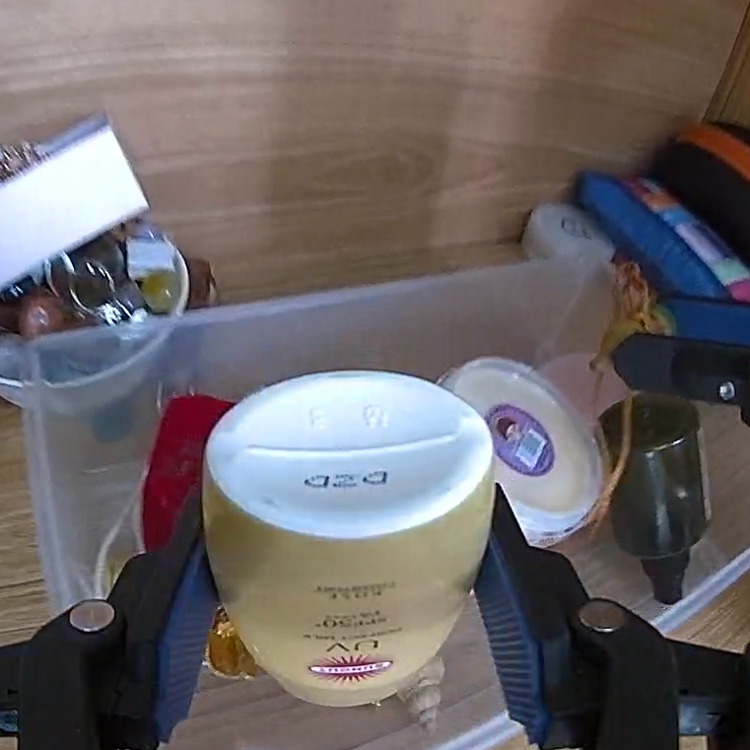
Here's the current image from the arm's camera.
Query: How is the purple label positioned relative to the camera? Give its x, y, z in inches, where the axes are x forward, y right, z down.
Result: (7.6, 2.3, 1.3)
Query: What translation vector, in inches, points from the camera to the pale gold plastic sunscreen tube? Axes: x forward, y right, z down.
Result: (3.4, 0.0, 1.1)
